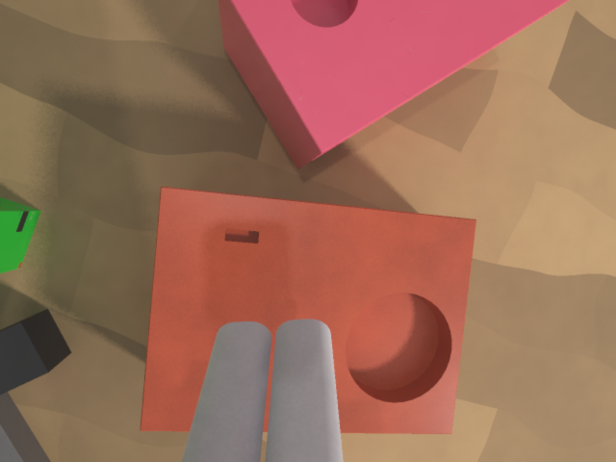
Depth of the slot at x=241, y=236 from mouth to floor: 4 mm
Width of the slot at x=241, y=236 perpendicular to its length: 5 mm
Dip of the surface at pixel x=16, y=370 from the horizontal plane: 0°
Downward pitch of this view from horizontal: 80°
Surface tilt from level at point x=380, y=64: 0°
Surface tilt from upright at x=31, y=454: 0°
